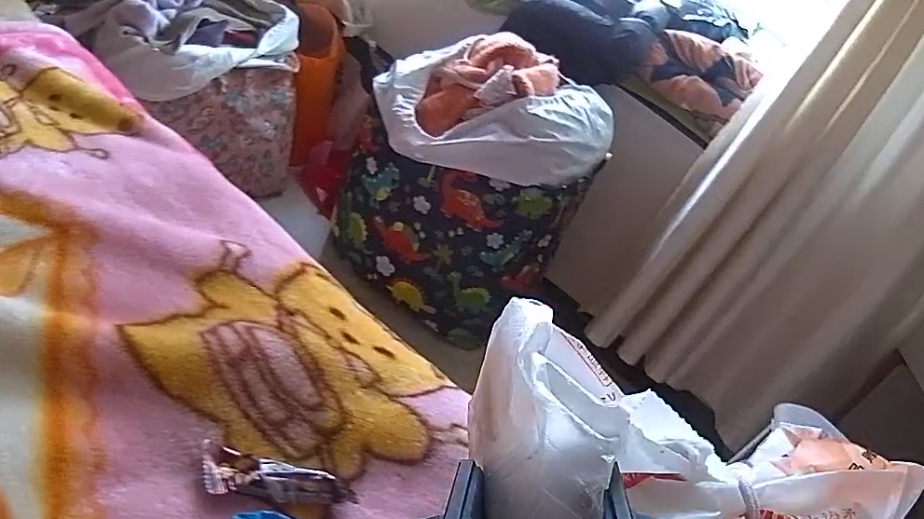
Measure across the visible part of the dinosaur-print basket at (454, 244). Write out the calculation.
Real size ~ 50.7 cm
Edges: (338, 197), (549, 261)
Size in pixels = sqrt((549 - 338)**2 + (261 - 197)**2) = 220 px
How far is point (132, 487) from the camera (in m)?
0.214
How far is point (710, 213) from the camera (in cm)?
122.4
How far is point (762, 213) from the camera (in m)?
1.218
